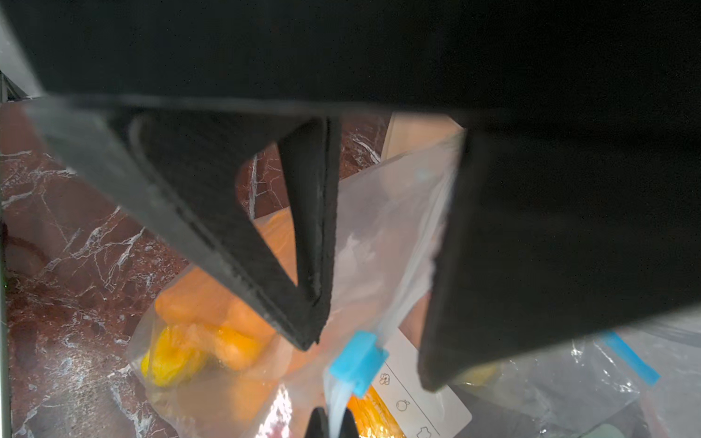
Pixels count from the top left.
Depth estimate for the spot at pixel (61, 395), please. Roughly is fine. 0.29 metres
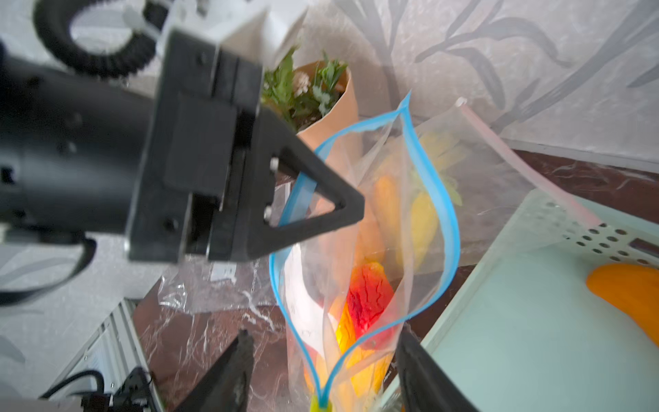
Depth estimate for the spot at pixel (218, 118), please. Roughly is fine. 0.07 metres
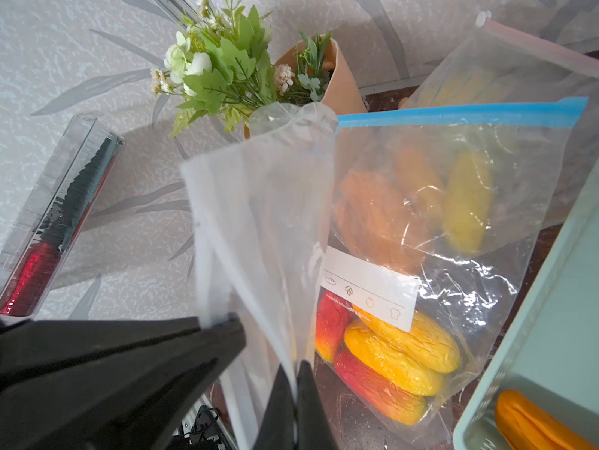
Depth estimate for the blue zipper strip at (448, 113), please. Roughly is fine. 0.19 metres
